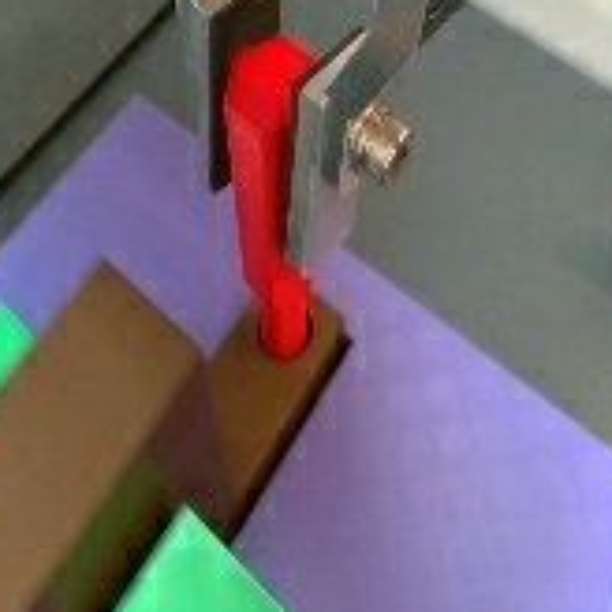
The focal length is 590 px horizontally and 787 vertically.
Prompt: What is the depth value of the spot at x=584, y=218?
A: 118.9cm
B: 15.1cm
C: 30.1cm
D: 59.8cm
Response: C

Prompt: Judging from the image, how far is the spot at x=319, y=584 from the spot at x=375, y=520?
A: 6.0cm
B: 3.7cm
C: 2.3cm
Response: C

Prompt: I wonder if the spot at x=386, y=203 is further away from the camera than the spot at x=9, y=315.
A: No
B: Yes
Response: B

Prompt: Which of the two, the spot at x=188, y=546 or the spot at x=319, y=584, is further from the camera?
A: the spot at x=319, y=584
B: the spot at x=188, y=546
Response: A

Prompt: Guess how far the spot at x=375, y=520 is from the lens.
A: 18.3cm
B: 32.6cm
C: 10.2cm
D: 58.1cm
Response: A

